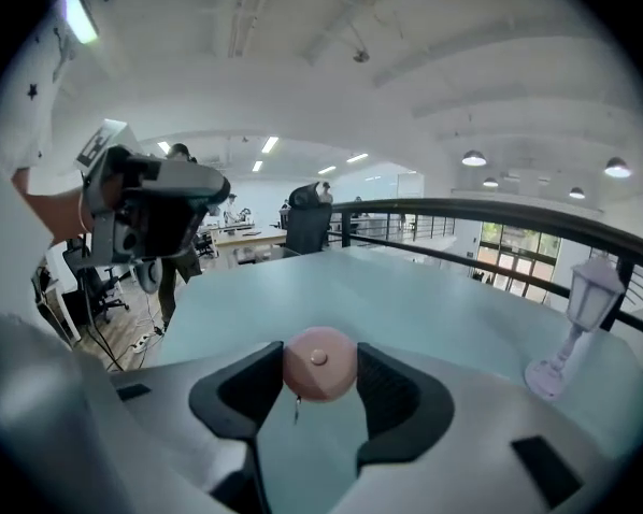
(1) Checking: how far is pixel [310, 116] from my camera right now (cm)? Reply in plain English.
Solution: The z-distance from the camera to pixel [310, 116] is 211.8 cm.
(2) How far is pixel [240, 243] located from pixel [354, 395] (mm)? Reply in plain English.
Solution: The straight-line distance between pixel [240, 243] and pixel [354, 395] is 1429 mm.
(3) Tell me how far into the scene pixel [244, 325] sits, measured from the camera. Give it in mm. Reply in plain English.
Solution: Looking through the camera, pixel [244, 325] is about 290 mm away.
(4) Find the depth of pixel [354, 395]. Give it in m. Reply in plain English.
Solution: Along the camera's viewing axis, pixel [354, 395] is 0.158 m out.
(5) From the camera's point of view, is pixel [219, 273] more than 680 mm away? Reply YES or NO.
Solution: NO
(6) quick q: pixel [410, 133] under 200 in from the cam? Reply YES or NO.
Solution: YES
